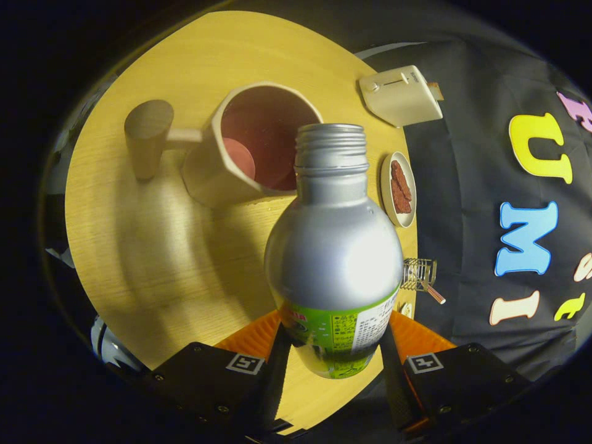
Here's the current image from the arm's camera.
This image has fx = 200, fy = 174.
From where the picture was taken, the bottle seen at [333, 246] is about 7 centimetres away.
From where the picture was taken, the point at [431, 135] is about 59 centimetres away.
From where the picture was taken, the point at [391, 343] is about 8 centimetres away.
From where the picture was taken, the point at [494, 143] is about 41 centimetres away.
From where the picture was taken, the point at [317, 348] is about 9 centimetres away.
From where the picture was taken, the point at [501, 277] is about 44 centimetres away.
